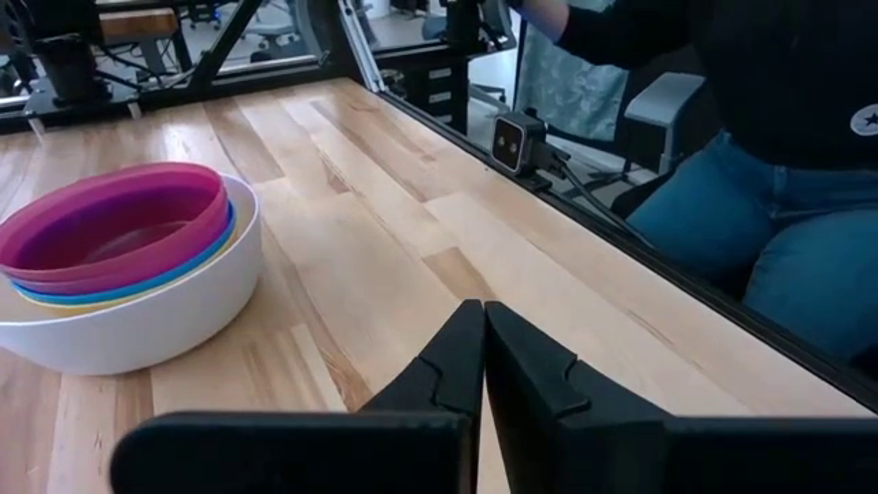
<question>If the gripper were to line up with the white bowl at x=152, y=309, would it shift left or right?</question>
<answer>Left</answer>
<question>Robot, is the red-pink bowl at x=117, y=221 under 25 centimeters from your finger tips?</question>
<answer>Nope</answer>
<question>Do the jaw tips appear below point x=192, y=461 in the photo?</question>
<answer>Nope</answer>
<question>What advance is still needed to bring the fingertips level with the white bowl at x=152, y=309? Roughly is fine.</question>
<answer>4 inches</answer>
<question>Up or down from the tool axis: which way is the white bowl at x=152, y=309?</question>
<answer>Down</answer>
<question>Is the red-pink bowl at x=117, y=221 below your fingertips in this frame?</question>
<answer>Nope</answer>
